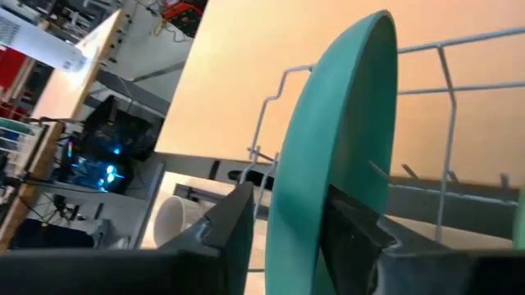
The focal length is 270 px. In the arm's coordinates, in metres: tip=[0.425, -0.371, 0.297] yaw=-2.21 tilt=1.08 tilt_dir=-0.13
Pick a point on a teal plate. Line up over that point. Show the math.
Teal plate: at (325, 156)
Going straight down, the gripper lands at: (287, 192)
Error right in the image ≈ 0.024 m
Error up in the image ≈ 0.005 m
Image right, in the arm's axes = (cos(yaw), sin(yaw)) = (cos(-2.21), sin(-2.21)) = (-0.597, -0.803)
Image up, in the arm's axes = (-sin(yaw), cos(yaw)) = (0.803, -0.597)
Move = error right * image right + error up * image up = 0.024 * (-0.597, -0.803) + 0.005 * (0.803, -0.597) = (-0.010, -0.022) m
Target = tip + move = (0.425, -0.371) + (-0.010, -0.022) = (0.415, -0.393) m
Length of the move = sqrt((-0.010)^2 + (-0.022)^2) = 0.024 m
Lined up before the move (within 0.02 m)? 0.024 >= 0.02, so no
